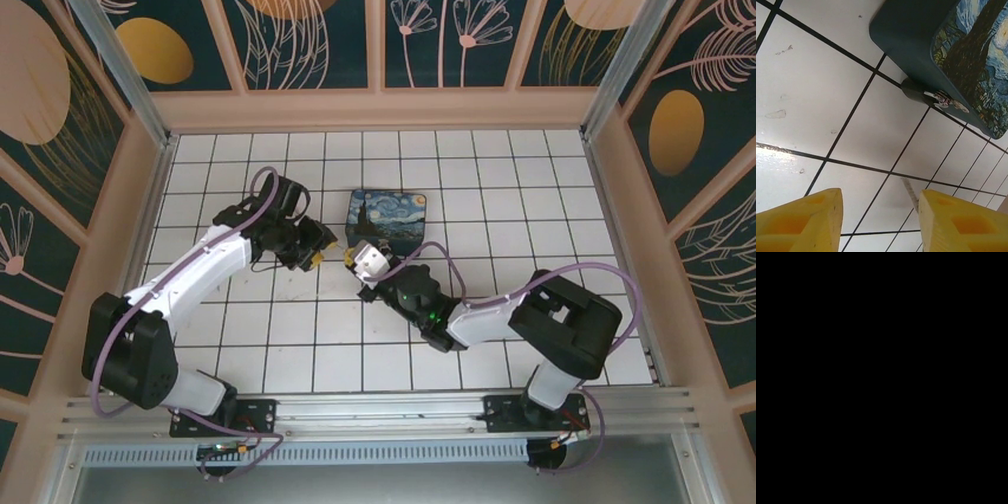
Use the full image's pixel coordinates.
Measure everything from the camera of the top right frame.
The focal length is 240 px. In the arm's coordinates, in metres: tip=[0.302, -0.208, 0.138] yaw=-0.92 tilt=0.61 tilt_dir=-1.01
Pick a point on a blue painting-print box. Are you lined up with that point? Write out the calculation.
Blue painting-print box: pixel (997, 42)
Going straight down, the gripper lands at: (786, 93)
Gap right in the picture ≈ 0.143 m
Gap up in the picture ≈ 0.036 m
Picture right, in the arm's axes = (cos(yaw), sin(yaw)) = (cos(-0.92), sin(-0.92)) = (0.606, -0.796)
Picture up, in the arm's axes = (-sin(yaw), cos(yaw)) = (0.796, 0.606)
Move = gap right × picture right + gap up × picture up = 0.143 × (0.606, -0.796) + 0.036 × (0.796, 0.606) = (0.115, -0.092) m
Target = tip + move = (0.302, -0.208) + (0.115, -0.092) = (0.417, -0.300) m
Length of the move = √(0.115² + (-0.092)²) = 0.147 m
Lined up (within 0.02 m)? 0.147 ≥ 0.02, so no
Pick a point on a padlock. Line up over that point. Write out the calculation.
Padlock: pixel (921, 92)
Going straight down, the gripper lands at: (786, 93)
Gap right in the picture ≈ 0.117 m
Gap up in the picture ≈ -0.019 m
Picture right, in the arm's axes = (cos(yaw), sin(yaw)) = (cos(-0.92), sin(-0.92)) = (0.606, -0.796)
Picture up, in the arm's axes = (-sin(yaw), cos(yaw)) = (0.796, 0.606)
Move = gap right × picture right + gap up × picture up = 0.117 × (0.606, -0.796) + (-0.019) × (0.796, 0.606) = (0.056, -0.105) m
Target = tip + move = (0.302, -0.208) + (0.056, -0.105) = (0.358, -0.313) m
Length of the move = √(0.056² + (-0.105)²) = 0.119 m
Already lined up (within 0.02 m)? 0.119 ≥ 0.02, so no
